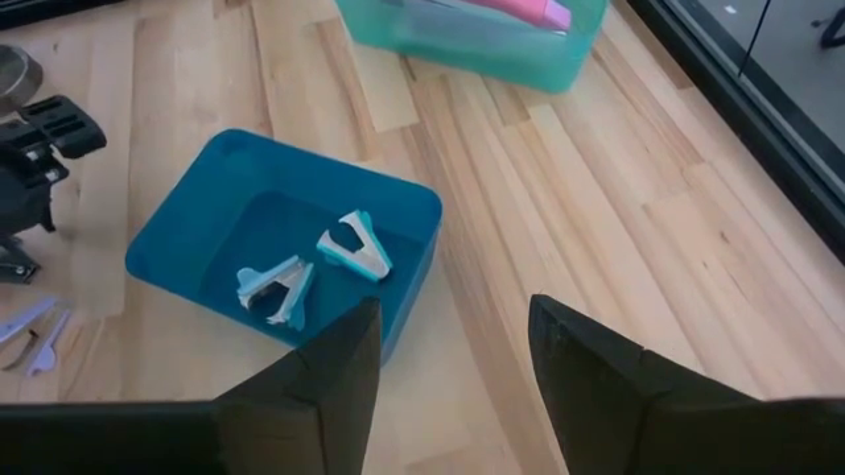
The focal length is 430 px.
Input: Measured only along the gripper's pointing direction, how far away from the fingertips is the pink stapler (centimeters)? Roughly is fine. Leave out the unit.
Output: 32
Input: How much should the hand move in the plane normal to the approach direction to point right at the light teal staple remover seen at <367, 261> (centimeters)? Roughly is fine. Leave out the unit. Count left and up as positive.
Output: 5, -7
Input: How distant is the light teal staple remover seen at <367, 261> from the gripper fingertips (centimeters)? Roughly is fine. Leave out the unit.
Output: 21
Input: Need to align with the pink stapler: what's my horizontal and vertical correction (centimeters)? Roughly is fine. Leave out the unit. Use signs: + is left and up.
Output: -11, 11
